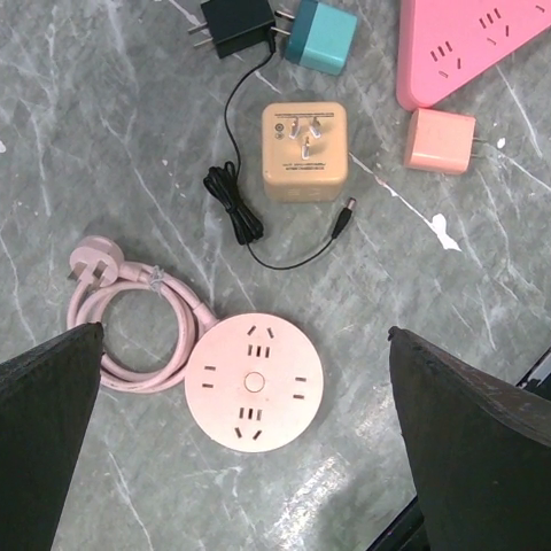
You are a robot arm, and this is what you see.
> Suppose the black plug at 235,28 and the pink power strip at 459,35 swapped positions. From the camera's view, which side of the pink power strip at 459,35 would the black plug at 235,28 sit on, right or left?
right
> Suppose someone rolled the pink power strip at 459,35 directly at the black plug at 235,28. Would it head toward the left or right of the photo?
left
> Rejecting the object shown higher in the frame, which of the black plug at 235,28 or the tan power strip at 303,126 would be chosen?
the tan power strip
> Sorting the pink power strip at 459,35 and the tan power strip at 303,126 by pixel row counted from the top, largest first, which ends up first in the list: the pink power strip at 459,35 or the tan power strip at 303,126?
the tan power strip
